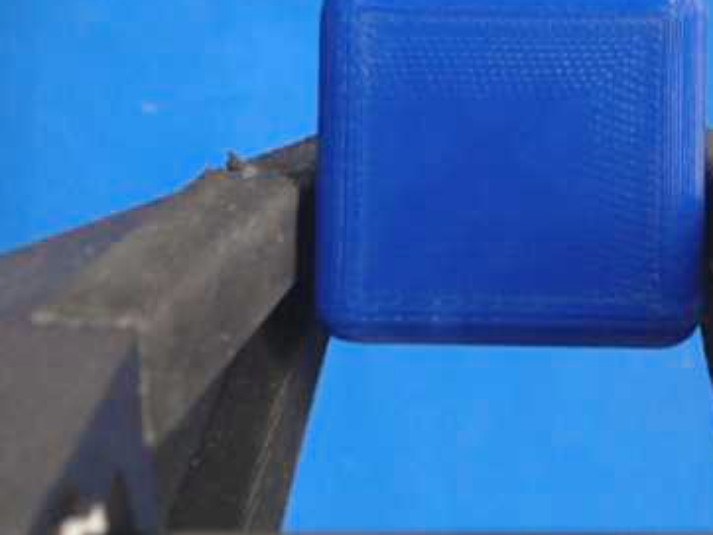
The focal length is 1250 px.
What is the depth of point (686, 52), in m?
0.137
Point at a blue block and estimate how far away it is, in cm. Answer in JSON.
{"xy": [509, 195], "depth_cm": 13.6}
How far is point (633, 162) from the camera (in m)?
0.136
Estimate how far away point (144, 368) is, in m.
0.100
